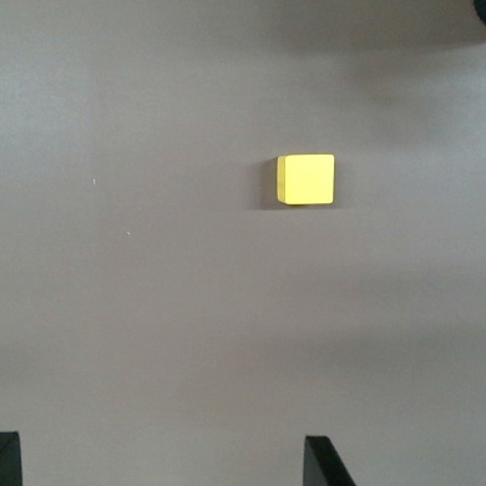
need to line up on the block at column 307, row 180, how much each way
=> right 12.4 centimetres / up 11.5 centimetres
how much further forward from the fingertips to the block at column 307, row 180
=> 33.9 centimetres
